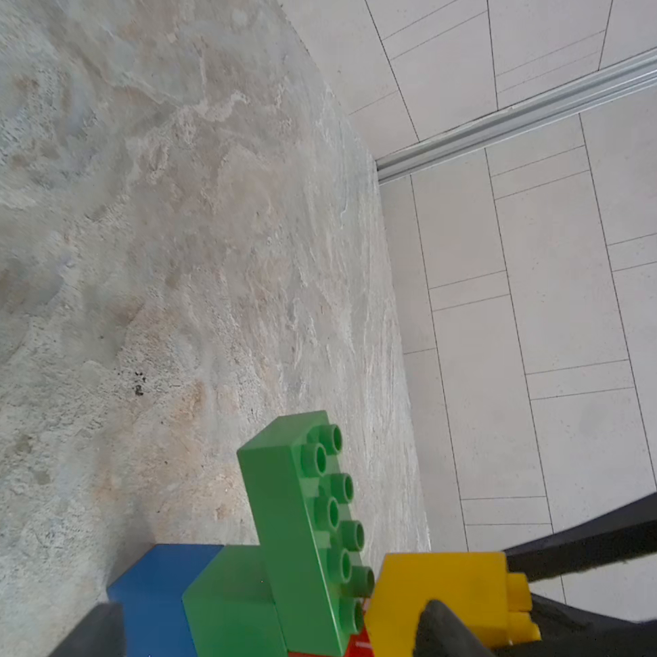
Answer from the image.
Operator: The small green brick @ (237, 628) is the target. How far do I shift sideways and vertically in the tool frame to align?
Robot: left by 0.010 m, down by 0.050 m
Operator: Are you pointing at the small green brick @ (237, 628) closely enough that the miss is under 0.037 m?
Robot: no
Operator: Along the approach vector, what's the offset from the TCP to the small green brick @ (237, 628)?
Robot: 0.031 m
